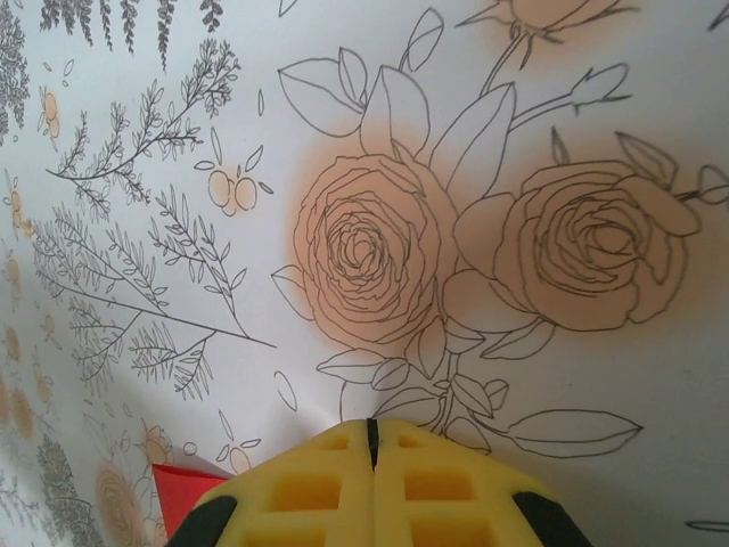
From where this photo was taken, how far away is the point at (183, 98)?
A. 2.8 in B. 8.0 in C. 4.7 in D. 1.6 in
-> C.
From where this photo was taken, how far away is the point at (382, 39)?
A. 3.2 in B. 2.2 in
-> A.
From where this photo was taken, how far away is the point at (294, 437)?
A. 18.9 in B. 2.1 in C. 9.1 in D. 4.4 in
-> D.
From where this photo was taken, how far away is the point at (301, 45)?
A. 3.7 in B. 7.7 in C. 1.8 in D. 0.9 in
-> A.
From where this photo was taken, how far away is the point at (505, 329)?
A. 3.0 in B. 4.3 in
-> A.
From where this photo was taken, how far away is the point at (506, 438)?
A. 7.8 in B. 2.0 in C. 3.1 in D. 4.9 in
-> C.
